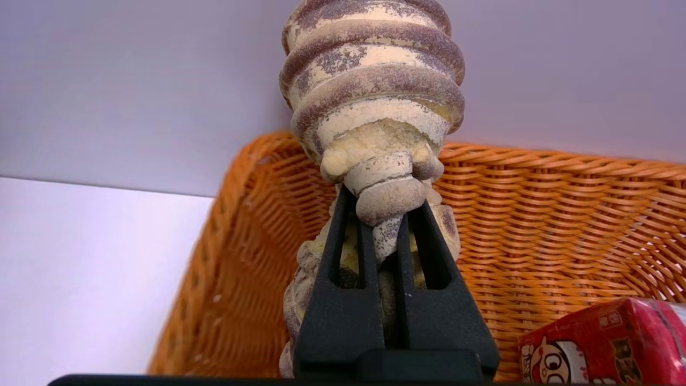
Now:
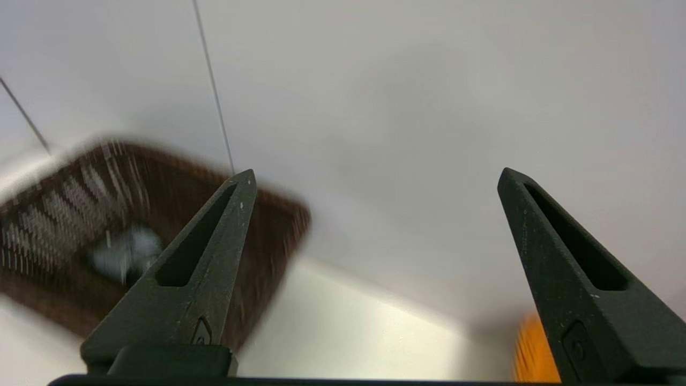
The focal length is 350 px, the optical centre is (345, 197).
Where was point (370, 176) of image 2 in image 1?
out of view
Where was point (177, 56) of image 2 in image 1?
out of view
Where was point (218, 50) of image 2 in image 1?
out of view
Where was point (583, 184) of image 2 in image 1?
out of view
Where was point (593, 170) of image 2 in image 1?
out of view
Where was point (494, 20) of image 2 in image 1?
out of view
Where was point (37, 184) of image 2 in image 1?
out of view
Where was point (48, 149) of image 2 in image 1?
out of view
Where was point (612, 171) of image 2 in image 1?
out of view
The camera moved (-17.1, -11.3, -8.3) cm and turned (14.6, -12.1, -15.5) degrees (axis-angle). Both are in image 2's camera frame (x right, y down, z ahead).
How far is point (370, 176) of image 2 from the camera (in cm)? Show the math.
Same point in image 1: out of view, so can't triangulate
Depth by eye ≈ 33.2 cm
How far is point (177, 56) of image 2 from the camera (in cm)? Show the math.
Same point in image 1: out of view, so can't triangulate
Depth by eye ≈ 35.2 cm
